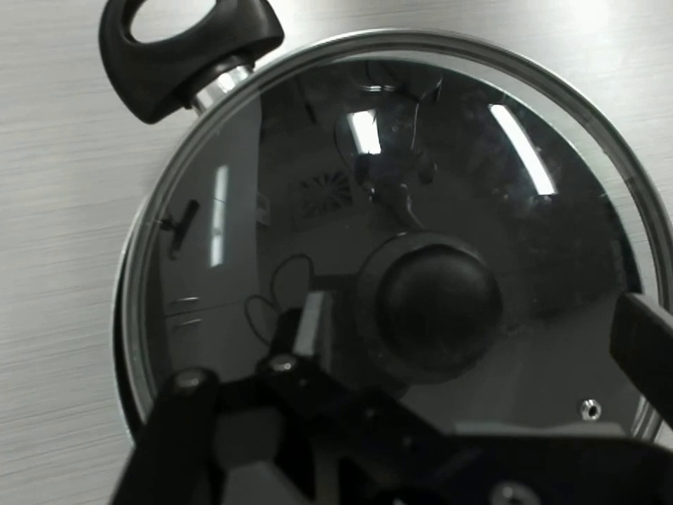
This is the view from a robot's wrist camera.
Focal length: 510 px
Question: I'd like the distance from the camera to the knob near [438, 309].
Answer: 6.9 inches.

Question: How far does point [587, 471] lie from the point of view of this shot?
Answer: 3.3 inches.

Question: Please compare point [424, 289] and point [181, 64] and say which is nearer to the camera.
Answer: Point [424, 289].

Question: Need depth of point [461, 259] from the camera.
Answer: 7.0 inches.

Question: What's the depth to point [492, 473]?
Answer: 3.0 inches.

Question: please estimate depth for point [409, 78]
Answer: 9.2 inches.

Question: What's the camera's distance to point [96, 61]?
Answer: 12.8 inches.

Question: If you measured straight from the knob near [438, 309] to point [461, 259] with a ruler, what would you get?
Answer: 0.8 inches.

